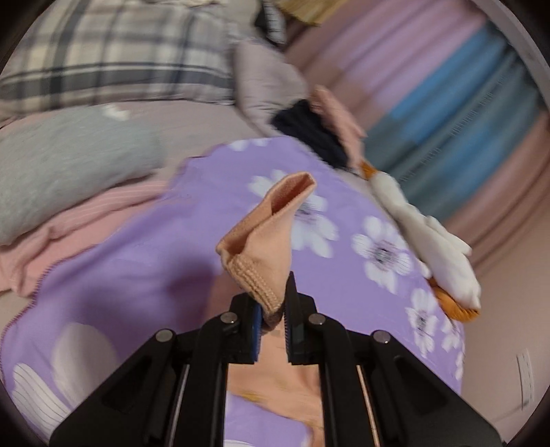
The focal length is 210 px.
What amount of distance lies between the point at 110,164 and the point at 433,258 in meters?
0.937

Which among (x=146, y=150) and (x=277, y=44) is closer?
(x=146, y=150)

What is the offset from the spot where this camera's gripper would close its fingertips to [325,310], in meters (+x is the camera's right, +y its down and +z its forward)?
(0.083, 0.112, 0.204)

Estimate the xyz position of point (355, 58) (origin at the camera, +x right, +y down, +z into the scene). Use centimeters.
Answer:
(50.7, -106.9, 97.4)

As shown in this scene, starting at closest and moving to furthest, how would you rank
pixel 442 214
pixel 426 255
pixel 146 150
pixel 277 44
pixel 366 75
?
1. pixel 146 150
2. pixel 426 255
3. pixel 277 44
4. pixel 366 75
5. pixel 442 214

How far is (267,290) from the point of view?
8.6 cm

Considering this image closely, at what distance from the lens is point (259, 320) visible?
81mm

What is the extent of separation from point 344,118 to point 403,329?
65.1 centimetres

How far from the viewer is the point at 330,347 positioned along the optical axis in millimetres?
60

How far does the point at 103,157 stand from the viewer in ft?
0.515

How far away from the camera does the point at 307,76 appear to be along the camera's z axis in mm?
1142

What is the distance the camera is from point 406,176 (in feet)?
3.828

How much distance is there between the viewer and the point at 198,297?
214 millimetres

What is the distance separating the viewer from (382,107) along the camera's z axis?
107.5cm

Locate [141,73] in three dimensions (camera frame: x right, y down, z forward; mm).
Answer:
(-271, -303, 274)

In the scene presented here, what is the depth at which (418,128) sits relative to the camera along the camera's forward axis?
1024mm

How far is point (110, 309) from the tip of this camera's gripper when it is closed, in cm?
16.3

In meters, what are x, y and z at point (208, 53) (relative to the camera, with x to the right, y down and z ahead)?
(-0.175, -0.443, 0.389)

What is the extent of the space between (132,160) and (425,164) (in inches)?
57.53

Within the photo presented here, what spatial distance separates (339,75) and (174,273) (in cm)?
143.0

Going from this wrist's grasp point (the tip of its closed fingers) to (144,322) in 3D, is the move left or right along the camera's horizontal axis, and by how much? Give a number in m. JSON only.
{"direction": "left", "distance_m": 0.127}

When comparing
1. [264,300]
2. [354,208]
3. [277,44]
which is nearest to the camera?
[264,300]

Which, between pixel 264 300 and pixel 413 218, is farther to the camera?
pixel 413 218

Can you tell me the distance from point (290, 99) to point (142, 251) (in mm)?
788

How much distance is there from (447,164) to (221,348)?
1545 millimetres

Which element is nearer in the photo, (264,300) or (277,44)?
(264,300)

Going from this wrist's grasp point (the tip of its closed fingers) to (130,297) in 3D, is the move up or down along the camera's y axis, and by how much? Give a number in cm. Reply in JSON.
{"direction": "down", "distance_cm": 3.7}
